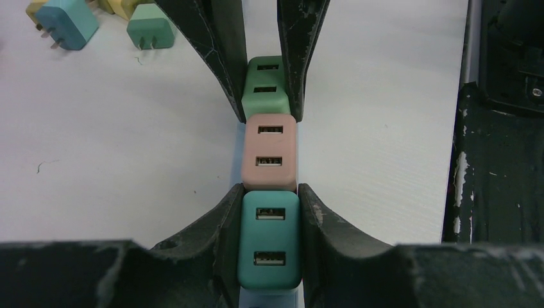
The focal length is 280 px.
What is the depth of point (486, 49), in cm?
25.7
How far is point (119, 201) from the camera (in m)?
0.207
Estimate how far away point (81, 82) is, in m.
0.277
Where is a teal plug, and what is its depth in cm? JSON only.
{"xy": [269, 253], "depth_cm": 11.1}
